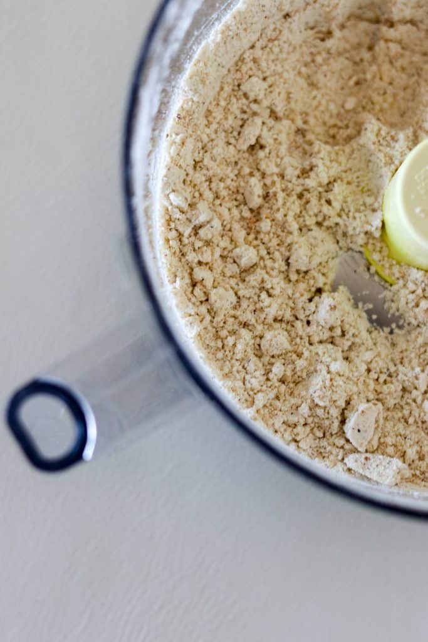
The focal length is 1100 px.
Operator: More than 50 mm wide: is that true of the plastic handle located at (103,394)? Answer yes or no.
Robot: no
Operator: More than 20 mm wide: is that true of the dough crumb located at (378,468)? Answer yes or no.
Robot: no
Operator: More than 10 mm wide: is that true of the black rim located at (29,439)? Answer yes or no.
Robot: yes
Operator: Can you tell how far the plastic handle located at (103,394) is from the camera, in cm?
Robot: 35.4 cm
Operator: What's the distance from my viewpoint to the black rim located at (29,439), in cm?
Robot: 34.8 cm
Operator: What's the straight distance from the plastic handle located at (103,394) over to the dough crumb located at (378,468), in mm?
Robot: 92 mm
